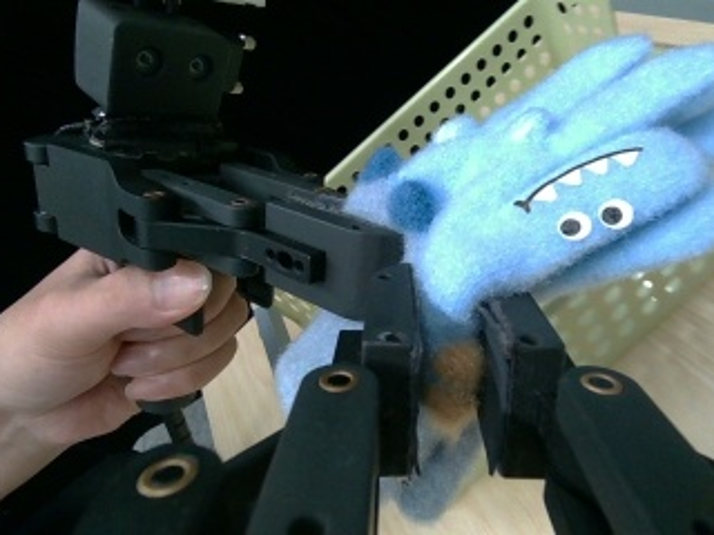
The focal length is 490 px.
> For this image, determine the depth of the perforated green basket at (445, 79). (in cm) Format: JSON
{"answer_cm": 33.7}
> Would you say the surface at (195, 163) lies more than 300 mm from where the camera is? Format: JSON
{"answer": false}
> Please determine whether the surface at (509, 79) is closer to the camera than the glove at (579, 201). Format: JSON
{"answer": false}
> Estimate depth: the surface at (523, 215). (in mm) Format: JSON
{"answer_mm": 111}
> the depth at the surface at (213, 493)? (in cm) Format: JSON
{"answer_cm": 4.7}
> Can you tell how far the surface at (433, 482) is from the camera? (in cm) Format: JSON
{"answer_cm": 11.6}
